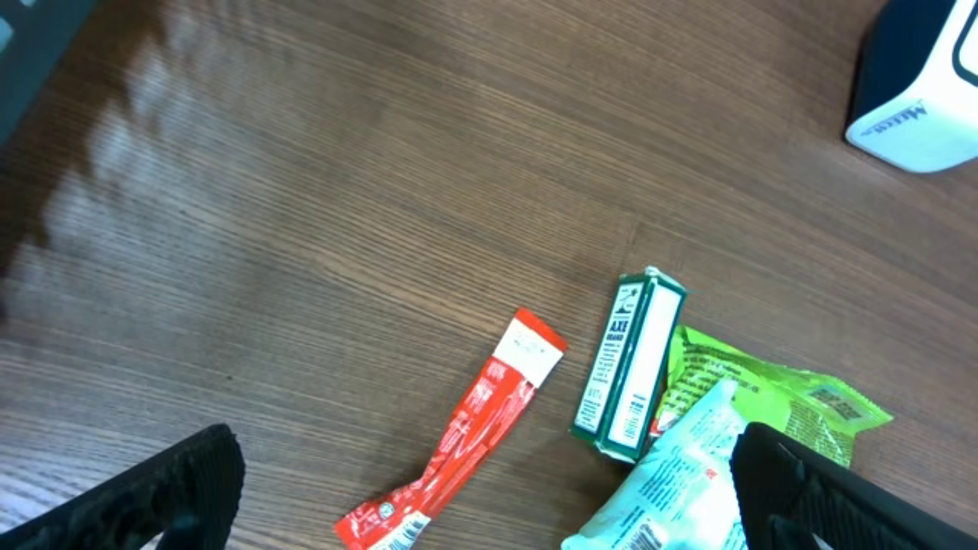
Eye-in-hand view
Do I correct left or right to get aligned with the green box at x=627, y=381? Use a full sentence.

In this image, the green box at x=627, y=381 sits on the gripper's right.

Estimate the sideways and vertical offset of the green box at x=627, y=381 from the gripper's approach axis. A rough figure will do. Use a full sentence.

To line the gripper up with the green box at x=627, y=381 in its own frame, it should move 7 cm to the right and 9 cm down.

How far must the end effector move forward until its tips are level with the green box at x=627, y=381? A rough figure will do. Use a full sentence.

The gripper's remaining advance to be level with the green box at x=627, y=381 is 13 cm.

